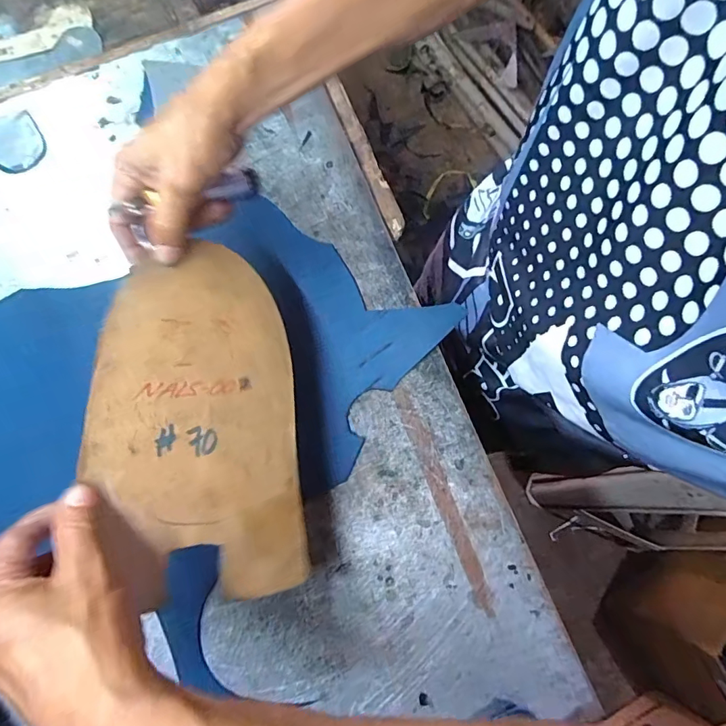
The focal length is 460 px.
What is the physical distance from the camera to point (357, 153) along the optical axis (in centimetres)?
49.1

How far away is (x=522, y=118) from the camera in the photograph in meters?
1.53

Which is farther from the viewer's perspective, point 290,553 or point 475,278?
point 475,278

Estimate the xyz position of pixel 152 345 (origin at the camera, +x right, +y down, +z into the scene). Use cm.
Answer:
(-15.0, -1.2, 32.8)

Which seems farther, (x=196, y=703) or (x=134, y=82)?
(x=134, y=82)

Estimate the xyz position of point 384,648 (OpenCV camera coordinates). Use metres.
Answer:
(0.019, 0.247, 0.398)

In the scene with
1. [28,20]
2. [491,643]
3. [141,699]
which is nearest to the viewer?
[141,699]

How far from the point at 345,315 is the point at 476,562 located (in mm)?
259

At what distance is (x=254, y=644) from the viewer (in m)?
0.40

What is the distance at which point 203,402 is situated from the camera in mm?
336

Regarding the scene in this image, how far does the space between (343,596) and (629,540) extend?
3.794 ft

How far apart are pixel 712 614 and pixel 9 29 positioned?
1558 mm

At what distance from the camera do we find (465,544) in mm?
415

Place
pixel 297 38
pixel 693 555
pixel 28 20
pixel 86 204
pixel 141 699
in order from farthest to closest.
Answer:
1. pixel 693 555
2. pixel 28 20
3. pixel 86 204
4. pixel 297 38
5. pixel 141 699

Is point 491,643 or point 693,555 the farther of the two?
point 693,555

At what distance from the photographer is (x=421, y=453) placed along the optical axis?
1.417 feet

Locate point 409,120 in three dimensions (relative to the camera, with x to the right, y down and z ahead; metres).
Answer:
(0.161, -0.828, 1.572)

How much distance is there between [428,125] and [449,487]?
4.974 ft

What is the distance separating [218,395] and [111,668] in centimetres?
18.1

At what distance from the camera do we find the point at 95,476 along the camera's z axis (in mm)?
288

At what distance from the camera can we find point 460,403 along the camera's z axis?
17.37 inches

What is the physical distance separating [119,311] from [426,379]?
268mm

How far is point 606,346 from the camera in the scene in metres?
0.27
